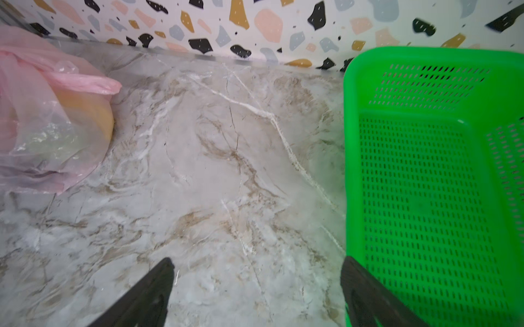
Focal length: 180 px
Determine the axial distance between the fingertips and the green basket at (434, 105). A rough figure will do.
about 24 cm
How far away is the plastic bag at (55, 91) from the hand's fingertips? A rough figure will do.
about 40 cm
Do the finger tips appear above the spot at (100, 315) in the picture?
yes
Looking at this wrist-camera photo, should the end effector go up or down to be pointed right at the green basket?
up
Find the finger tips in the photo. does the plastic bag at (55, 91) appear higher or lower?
higher
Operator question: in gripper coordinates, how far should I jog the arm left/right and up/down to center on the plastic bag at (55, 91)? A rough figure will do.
31 cm left, 5 cm up
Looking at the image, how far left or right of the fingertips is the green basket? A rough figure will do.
29 cm right
